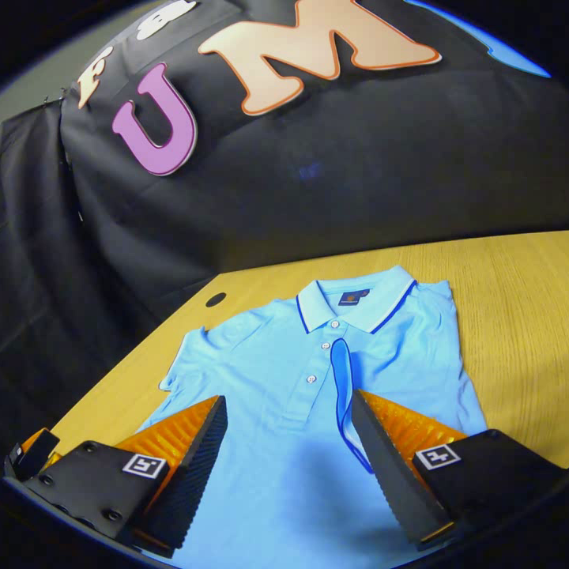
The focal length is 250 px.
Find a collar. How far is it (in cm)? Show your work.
Position in the image: (390, 283)
Endpoints: (299, 314), (405, 295)
Apparent size = √((405 − 299)² + (314 − 295)²) = 108 px
Physical size ≈ 14.8 cm
Depth = focal length × physical size / apparent size = 250 × 14.8 / 108 = 34.3 cm
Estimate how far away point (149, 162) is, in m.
0.467
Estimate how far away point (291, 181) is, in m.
0.411
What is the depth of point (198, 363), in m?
0.354
